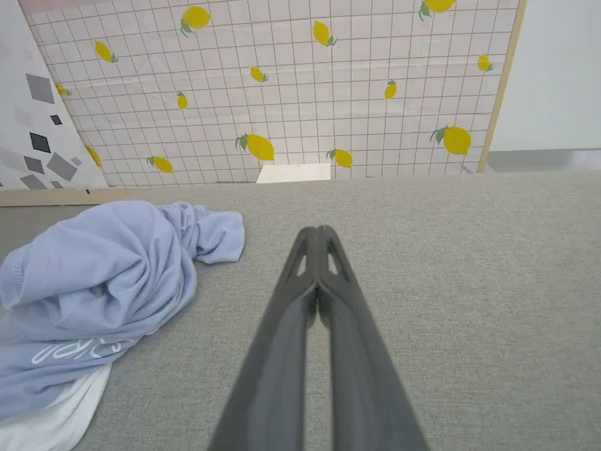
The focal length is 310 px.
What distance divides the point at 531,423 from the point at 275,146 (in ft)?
2.85

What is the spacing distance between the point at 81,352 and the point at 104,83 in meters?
0.90

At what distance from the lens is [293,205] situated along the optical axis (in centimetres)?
39.3

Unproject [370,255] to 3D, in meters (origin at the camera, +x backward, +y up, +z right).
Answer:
(-0.303, -0.030, 0.070)

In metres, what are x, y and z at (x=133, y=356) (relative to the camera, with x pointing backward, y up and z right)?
(-0.245, -0.104, -0.133)

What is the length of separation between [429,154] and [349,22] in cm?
43.5

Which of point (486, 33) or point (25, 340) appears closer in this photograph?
point (25, 340)

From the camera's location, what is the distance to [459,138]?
87.1cm

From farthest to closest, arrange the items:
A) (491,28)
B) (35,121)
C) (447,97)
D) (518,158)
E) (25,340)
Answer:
1. (518,158)
2. (35,121)
3. (447,97)
4. (491,28)
5. (25,340)

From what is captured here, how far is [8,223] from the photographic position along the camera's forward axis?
111.0 cm

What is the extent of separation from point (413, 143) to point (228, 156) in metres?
0.57

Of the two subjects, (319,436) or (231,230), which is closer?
(319,436)

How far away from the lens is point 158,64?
81.1 centimetres

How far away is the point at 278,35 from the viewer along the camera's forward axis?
2.450 ft

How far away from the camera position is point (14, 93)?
882 millimetres

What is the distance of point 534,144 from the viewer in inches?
41.07

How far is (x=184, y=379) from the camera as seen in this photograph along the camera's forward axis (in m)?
0.23

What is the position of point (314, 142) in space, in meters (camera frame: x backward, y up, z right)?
(-0.918, 0.254, 0.042)

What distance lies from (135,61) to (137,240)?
79.8cm

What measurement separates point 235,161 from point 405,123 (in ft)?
1.75

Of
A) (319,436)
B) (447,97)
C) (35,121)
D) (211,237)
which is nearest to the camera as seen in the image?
(319,436)

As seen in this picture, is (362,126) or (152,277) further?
(362,126)

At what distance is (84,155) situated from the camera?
3.305 ft
